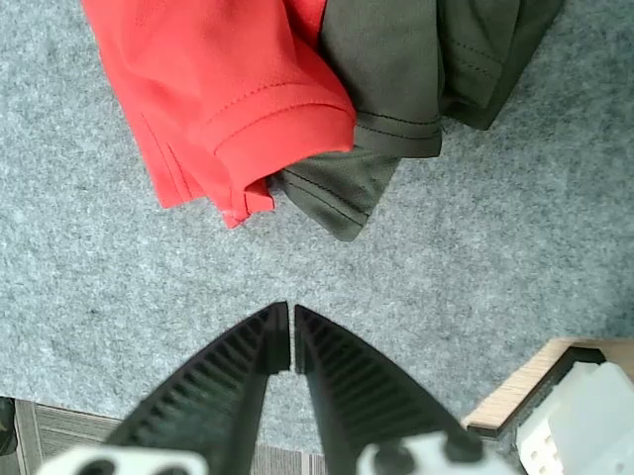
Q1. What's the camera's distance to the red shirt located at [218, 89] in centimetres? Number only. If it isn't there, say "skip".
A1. 14.8

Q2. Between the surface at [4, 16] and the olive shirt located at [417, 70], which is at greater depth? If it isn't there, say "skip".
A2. surface at [4, 16]

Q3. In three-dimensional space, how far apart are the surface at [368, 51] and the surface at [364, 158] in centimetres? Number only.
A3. 5.7

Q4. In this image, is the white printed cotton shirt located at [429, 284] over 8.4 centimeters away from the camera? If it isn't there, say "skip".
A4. skip

